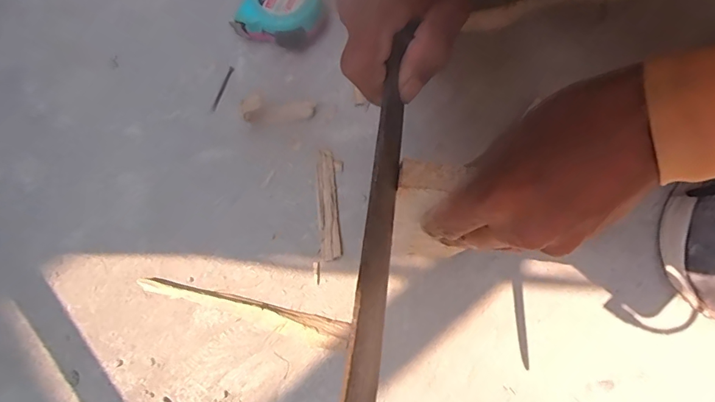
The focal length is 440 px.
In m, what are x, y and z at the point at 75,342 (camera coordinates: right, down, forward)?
(-0.269, 0.135, 0.419)

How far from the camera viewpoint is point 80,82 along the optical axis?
47.1 centimetres

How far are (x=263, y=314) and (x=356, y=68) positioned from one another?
0.260 metres

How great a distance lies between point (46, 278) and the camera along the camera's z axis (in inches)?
16.95

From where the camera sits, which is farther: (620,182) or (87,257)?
(87,257)

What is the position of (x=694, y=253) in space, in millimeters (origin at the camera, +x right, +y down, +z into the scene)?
(294, 46, 383)

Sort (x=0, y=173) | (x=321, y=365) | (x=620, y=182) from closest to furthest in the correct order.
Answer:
(x=620, y=182)
(x=321, y=365)
(x=0, y=173)

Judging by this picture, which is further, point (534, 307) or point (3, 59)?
point (3, 59)

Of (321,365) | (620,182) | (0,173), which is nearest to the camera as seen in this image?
(620,182)

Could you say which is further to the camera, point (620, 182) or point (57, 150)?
point (57, 150)

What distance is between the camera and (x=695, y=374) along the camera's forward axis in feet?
1.316

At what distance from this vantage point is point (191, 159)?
0.446 meters

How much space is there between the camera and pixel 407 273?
16.50 inches

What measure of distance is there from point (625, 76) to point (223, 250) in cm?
35.8

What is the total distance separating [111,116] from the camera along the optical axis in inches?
18.04

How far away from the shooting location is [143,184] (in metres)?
0.444

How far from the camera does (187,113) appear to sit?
0.458 metres

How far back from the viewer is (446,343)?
411mm

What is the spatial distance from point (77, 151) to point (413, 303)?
0.374m

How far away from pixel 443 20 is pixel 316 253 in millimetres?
251

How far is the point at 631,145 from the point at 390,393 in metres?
0.305

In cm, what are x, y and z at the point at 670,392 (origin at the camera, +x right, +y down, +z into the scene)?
(28.4, 17.4, 39.8)

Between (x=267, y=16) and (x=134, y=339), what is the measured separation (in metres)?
0.336
